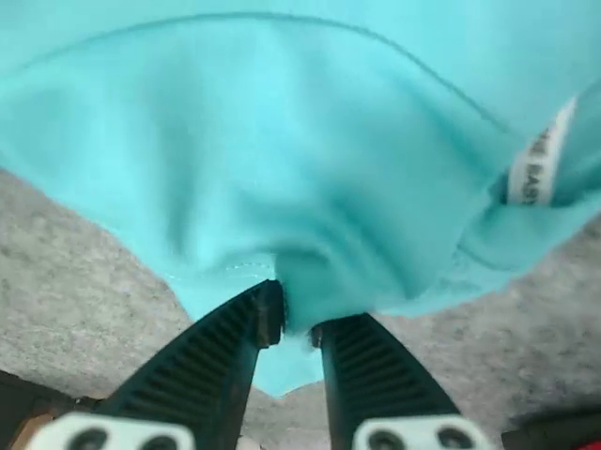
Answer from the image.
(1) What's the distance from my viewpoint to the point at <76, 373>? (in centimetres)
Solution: I'd estimate 23.5 cm.
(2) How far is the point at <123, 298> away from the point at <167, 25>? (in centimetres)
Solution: Straight line: 12.0 cm.
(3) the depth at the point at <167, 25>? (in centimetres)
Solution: 9.3 cm, roughly.
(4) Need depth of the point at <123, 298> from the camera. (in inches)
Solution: Somewhere near 6.9 in.
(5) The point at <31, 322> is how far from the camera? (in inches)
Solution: 7.9 in, roughly.
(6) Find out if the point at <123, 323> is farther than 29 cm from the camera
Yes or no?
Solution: no
